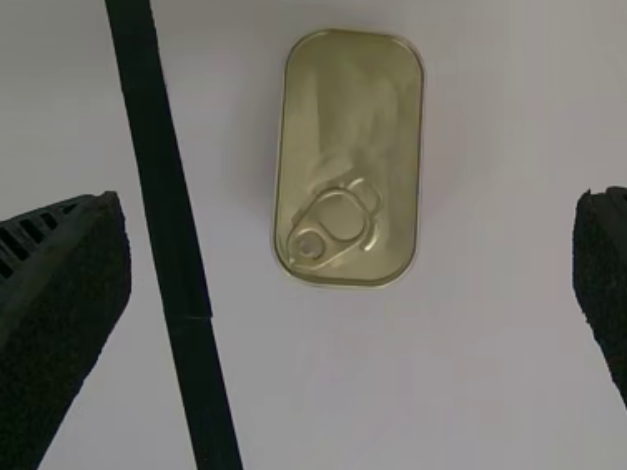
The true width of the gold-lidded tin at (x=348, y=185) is 5 centimeters.
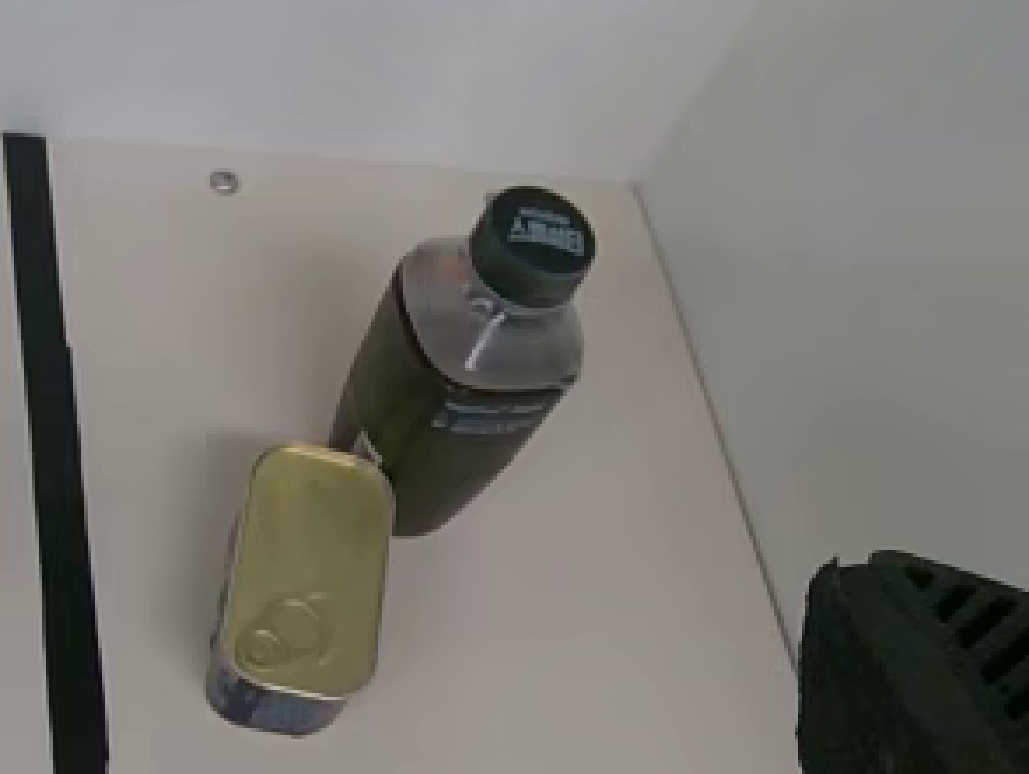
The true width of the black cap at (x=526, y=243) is 4 centimeters.
